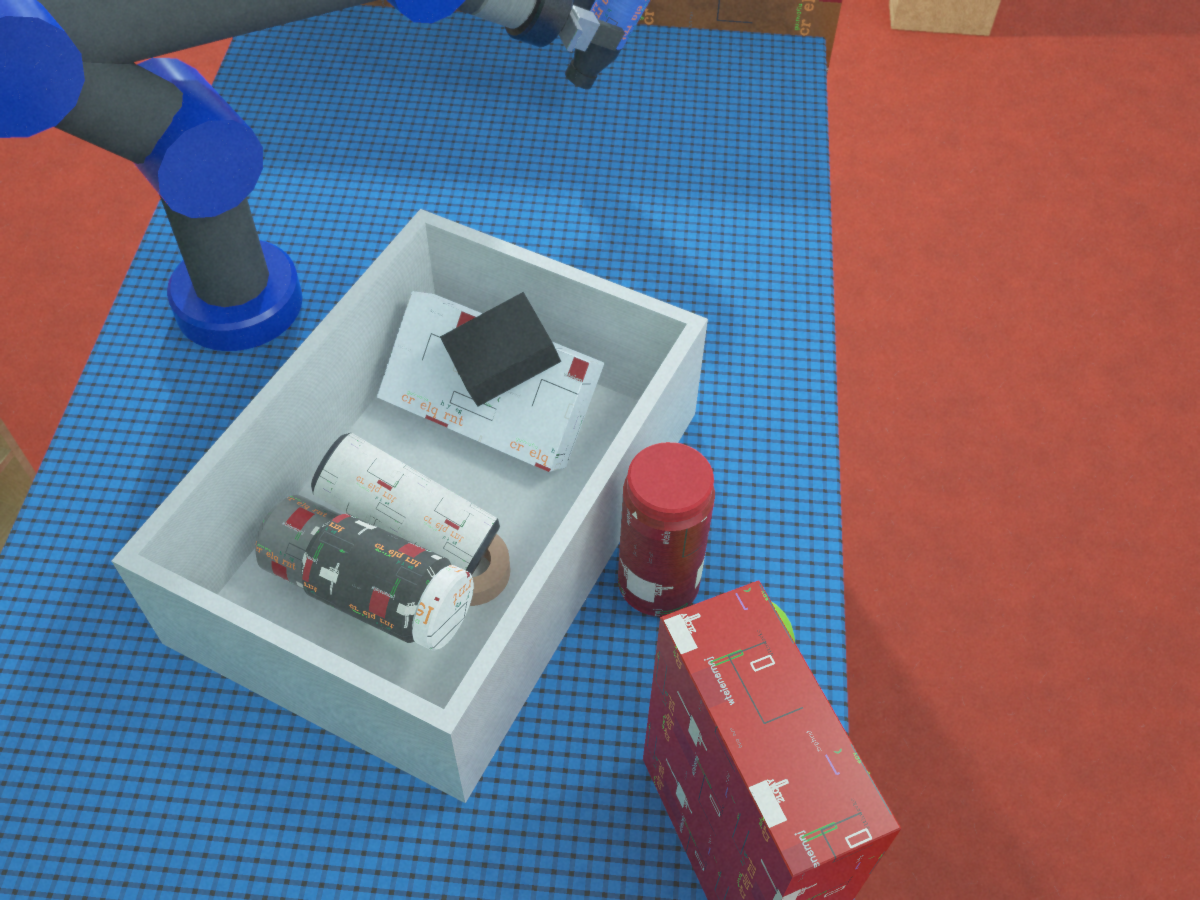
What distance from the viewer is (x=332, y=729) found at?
0.834 meters

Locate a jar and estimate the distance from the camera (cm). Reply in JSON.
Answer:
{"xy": [664, 527], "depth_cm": 79.6}

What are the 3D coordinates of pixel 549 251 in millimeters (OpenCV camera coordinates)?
(-48, -188, 1126)

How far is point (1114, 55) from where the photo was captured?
8.597 feet

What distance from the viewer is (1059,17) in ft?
8.858

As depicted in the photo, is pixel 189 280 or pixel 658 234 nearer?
pixel 189 280

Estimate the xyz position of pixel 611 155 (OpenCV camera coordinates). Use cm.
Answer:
(1.2, -29.9, 120.7)

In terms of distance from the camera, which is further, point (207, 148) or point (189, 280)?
point (189, 280)

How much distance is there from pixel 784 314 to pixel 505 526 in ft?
1.103

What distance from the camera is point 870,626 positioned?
1785mm

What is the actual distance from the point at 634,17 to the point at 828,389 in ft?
1.312

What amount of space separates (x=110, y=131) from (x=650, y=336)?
0.423 metres

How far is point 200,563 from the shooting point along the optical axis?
0.862 metres

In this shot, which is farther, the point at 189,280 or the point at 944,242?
the point at 944,242

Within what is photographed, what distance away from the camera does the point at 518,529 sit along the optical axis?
0.940 m

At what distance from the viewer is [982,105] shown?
8.238 ft

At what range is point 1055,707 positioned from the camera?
5.620 ft

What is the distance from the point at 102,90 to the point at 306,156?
0.384 m
